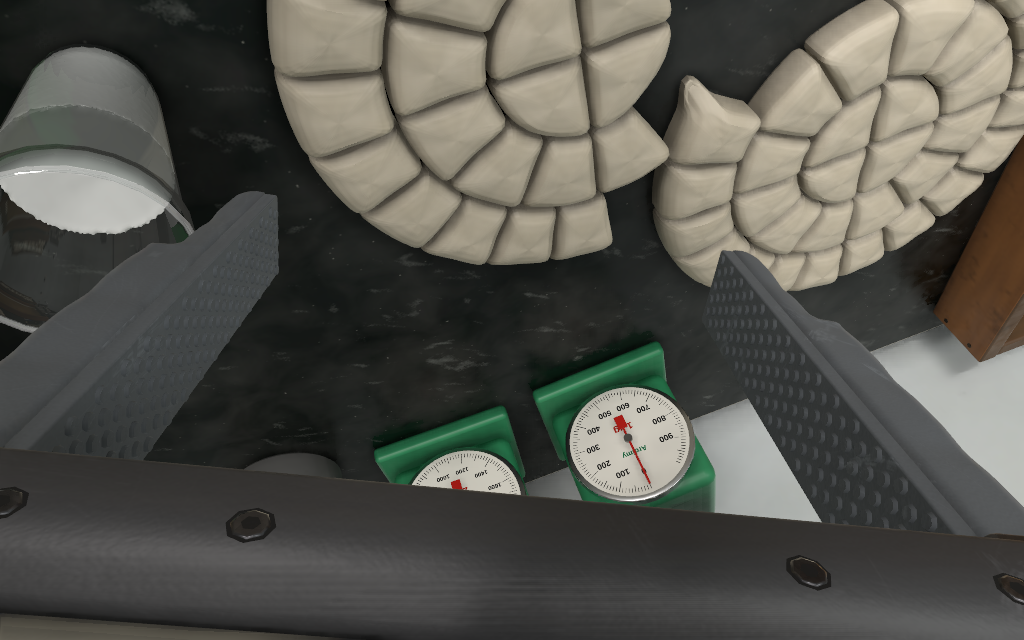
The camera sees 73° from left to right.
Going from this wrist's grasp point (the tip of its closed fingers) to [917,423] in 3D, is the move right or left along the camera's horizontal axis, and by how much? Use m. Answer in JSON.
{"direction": "right", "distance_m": 0.078}

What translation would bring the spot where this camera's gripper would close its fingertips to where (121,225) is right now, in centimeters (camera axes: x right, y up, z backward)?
(-18.4, 2.8, -12.7)

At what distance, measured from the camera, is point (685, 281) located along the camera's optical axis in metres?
0.628

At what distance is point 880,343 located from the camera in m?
0.847

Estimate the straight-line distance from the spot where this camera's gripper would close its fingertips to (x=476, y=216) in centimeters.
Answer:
25.3

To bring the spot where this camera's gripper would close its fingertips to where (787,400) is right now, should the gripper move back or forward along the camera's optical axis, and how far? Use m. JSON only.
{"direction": "back", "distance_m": 0.051}

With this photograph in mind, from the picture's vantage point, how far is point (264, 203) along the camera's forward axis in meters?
0.189

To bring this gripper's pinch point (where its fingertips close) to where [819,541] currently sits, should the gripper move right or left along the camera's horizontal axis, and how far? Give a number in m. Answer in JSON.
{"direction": "right", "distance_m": 0.039}

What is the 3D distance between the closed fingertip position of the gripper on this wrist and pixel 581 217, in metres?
0.288

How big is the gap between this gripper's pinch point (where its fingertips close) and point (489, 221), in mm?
258

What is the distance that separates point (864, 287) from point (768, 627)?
2.475 feet

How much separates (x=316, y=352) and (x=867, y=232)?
47.5 cm

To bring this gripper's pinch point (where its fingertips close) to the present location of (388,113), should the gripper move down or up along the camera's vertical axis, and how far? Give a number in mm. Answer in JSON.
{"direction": "up", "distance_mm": 95}

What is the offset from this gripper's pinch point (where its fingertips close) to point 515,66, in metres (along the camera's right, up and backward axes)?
(0.005, 0.121, -0.174)

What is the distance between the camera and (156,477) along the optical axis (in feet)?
0.244

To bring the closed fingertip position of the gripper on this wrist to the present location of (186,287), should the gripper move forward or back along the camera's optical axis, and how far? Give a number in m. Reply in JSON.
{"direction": "back", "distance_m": 0.069}

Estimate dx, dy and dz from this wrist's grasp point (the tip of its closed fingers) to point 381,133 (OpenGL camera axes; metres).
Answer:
(-0.068, 0.085, -0.177)

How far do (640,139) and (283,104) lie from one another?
217 millimetres

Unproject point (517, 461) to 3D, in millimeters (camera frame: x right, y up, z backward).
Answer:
(6, -153, -753)

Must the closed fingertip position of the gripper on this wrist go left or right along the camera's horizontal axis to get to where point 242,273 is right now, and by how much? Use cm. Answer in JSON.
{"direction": "left", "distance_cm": 6.3}
